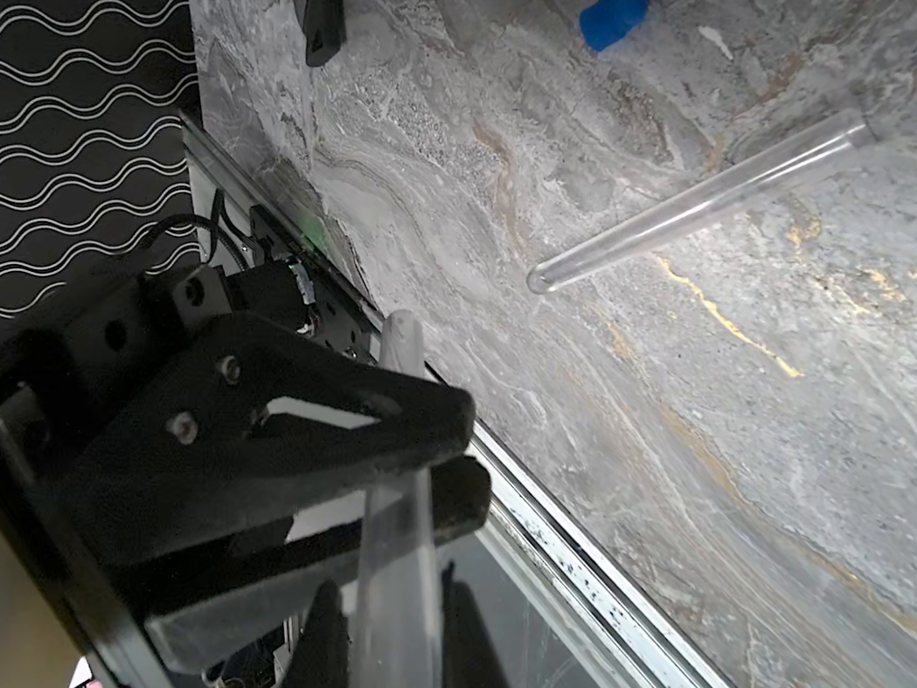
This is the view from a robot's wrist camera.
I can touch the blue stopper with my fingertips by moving 70 mm to the right, 75 mm up and 171 mm forward.
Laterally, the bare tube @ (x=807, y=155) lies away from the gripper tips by 120 mm to the right.
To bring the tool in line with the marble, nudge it right.
